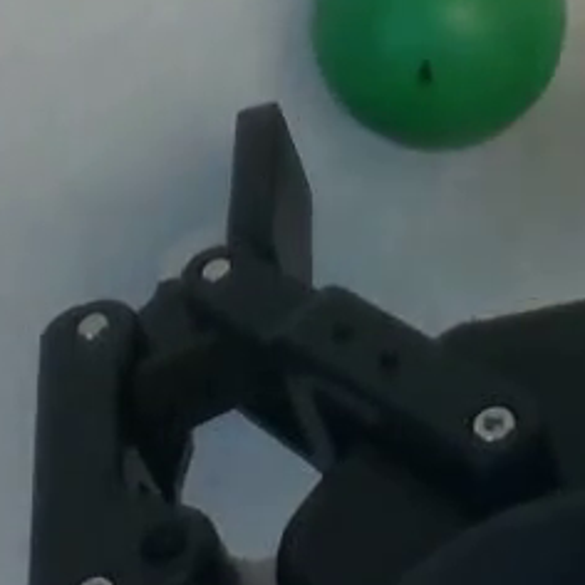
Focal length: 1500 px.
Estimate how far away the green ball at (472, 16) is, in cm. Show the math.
Physical size: about 4.1 cm
Endpoints: (313, 16), (563, 16)
Size in pixels = 563 - 313 = 250 px
Depth = focal length * physical size / size in pixels = 1500 * 4.1 / 250 = 24.6 cm
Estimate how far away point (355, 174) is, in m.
0.295
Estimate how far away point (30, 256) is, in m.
0.303
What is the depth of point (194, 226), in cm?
30.0
